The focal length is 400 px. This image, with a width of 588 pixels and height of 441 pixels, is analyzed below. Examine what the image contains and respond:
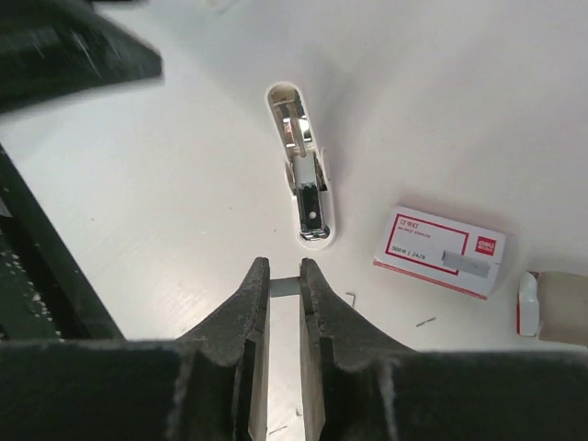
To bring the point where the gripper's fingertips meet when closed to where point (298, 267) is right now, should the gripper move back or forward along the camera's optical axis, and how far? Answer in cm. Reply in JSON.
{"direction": "forward", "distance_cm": 11.4}

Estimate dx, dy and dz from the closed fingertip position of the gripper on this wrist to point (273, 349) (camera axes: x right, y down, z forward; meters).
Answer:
(-0.011, 0.067, 0.108)

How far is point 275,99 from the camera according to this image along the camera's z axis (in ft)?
0.727

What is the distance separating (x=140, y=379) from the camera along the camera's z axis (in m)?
0.032

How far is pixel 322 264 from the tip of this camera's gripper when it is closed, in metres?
0.114

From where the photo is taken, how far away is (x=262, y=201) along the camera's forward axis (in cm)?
27.9

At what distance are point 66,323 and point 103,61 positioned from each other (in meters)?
0.228

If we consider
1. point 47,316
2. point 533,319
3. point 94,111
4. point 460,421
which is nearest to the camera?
point 460,421

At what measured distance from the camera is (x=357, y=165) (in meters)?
0.266

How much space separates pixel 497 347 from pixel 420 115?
0.151 meters

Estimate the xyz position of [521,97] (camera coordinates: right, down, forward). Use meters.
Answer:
(0.144, -0.077, 0.249)

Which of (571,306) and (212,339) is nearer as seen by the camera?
(212,339)

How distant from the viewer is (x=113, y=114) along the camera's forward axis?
326mm

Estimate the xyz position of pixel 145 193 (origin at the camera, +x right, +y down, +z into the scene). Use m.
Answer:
(-0.115, -0.021, 0.304)

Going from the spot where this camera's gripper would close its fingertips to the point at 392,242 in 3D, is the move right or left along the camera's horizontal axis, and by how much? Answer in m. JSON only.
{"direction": "right", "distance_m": 0.062}

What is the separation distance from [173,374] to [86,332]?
305 millimetres

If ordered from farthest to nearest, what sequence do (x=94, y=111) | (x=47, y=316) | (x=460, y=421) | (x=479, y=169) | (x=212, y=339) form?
(x=94, y=111), (x=47, y=316), (x=479, y=169), (x=212, y=339), (x=460, y=421)

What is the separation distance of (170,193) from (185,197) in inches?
0.52

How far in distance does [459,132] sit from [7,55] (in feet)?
0.780

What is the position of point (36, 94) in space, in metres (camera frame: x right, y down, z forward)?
(-0.097, -0.047, 0.146)

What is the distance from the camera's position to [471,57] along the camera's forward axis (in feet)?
0.857

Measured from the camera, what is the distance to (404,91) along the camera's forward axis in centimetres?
26.8

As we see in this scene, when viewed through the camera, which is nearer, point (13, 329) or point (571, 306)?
point (571, 306)

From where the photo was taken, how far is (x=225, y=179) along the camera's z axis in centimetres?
28.9

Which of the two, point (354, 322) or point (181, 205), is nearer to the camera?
point (354, 322)

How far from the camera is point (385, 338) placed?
0.079 m

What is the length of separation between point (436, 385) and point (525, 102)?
0.269 meters
